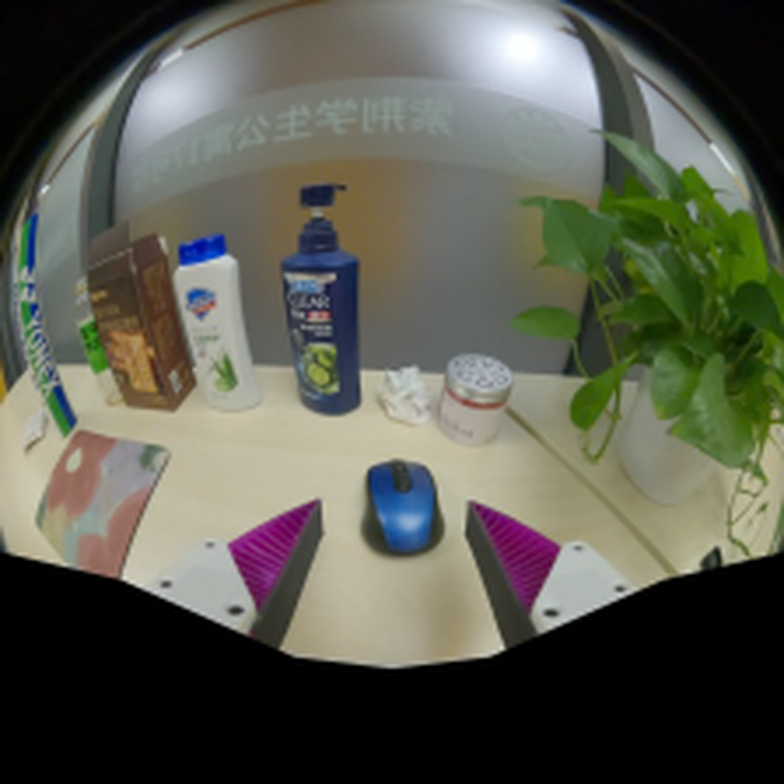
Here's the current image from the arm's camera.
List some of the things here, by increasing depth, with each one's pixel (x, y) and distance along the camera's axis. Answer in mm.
blue computer mouse: [400, 516]; 201 mm
dark blue pump bottle: [320, 278]; 247 mm
white bottle: [208, 292]; 250 mm
glass jar: [477, 386]; 274 mm
crumpled white tissue: [404, 393]; 329 mm

